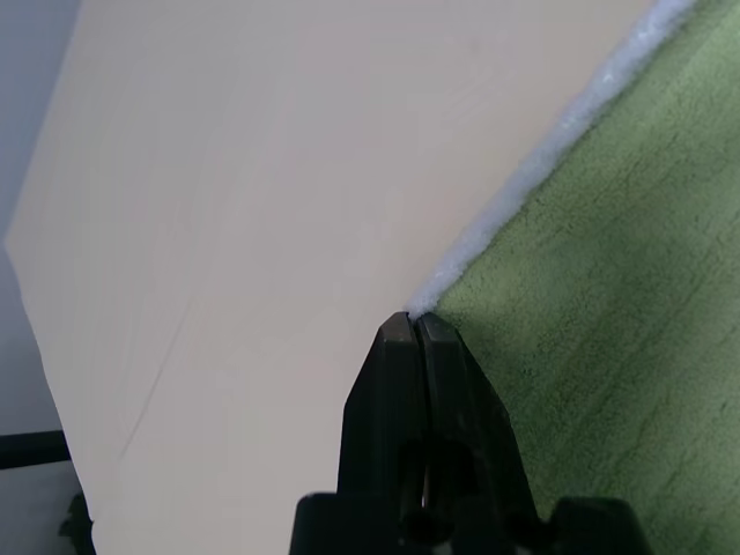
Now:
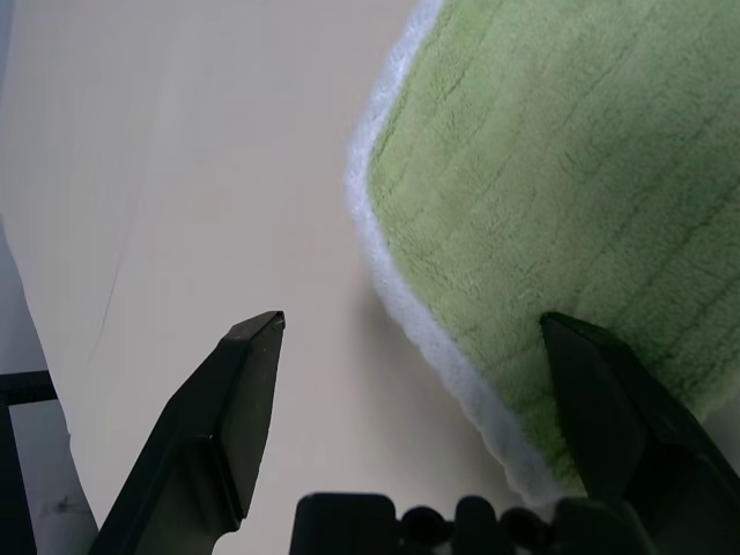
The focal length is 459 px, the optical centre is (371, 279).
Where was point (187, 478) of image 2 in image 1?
on the gripper
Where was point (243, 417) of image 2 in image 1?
on the gripper
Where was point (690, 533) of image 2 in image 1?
on the gripper
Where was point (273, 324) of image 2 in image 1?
on the gripper
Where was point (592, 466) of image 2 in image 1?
on the gripper
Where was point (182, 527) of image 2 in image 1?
on the gripper
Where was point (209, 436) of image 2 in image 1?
on the gripper
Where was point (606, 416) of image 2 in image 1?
on the gripper
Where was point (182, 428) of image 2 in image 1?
on the gripper
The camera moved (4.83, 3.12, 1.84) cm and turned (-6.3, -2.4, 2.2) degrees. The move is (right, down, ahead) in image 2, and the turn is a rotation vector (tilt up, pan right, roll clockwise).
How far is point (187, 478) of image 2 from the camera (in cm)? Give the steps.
Match in image 1: it moves with the camera, so can't triangulate
Estimated depth ≈ 7.6 cm
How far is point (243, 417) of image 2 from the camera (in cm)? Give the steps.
Match in image 1: it moves with the camera, so can't triangulate
Estimated depth ≈ 9.2 cm
